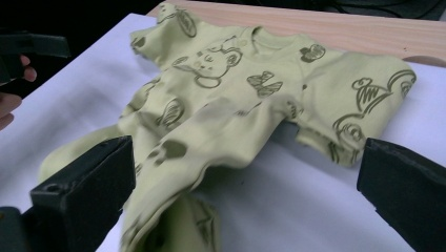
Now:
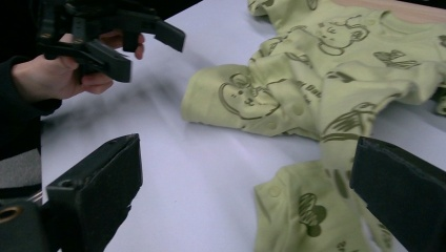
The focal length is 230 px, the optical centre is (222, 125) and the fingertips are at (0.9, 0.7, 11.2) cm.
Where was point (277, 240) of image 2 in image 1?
out of view
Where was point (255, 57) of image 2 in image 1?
[124, 113]
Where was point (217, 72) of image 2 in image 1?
[70, 151]
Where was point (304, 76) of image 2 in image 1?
[168, 130]
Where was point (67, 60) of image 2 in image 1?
out of view
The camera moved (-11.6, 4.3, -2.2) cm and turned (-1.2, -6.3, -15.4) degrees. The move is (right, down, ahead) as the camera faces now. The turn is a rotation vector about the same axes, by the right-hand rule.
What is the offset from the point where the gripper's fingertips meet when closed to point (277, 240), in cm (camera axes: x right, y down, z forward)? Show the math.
Same point in image 1: out of view, so can't triangulate
Estimated depth ≈ 16.6 cm
Right of the camera = (x − centre x) × depth / focal length = (277 − 222) × 16.6 / 230 = 4.0 cm
Down from the camera = (y − centre y) × depth / focal length = (240 − 125) × 16.6 / 230 = 8.3 cm
Offset = (right, down, depth) − fingertips = (4.0, 8.3, 16.6) − (0.9, 0.7, 11.2) = (3.1, 7.6, 5.4) cm
Between the fingers? no
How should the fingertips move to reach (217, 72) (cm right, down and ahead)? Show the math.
Same point in image 1: (70, 151)
Lens distortion: small
Corrected for the turn = (70, 151) rotated by (1.2, 6.3, 15.4) degrees = (103, 109)
Shift in x = 103 − 217 = -114 px
Pixels from centre = 103 − 222 = -119 px
Depth = (focal length × move right − pixels from centre × move ahead) / shift = (230 × (-11.6) − (-119) × (-2.2)) / (-114) = (-2668 − 261.8) / (-114) = -2929.8 / (-114) = 25.7 cm
Right of the camera = (x − centre x) × depth / focal length = (217 − 222) × 25.7 / 230 = -0.6 cm
Down from the camera = (y − centre y) × depth / focal length = (72 − 125) × 25.7 / 230 = -5.9 cm
Offset = (right, down, depth) − fingertips = (-0.6, -5.9, 25.7) − (0.9, 0.7, 11.2) = (-1.5, -6.6, 14.5) cm
Between the fingers? no
